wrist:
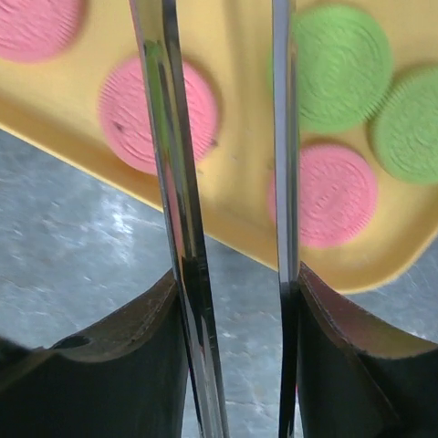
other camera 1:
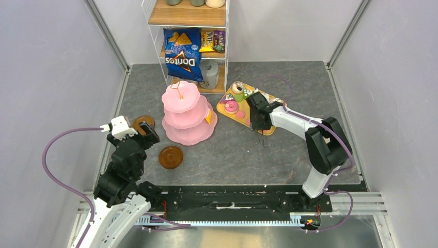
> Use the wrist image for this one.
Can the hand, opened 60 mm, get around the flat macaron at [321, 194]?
yep
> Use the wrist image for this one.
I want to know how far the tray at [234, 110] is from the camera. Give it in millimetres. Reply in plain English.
The depth is 152 mm.
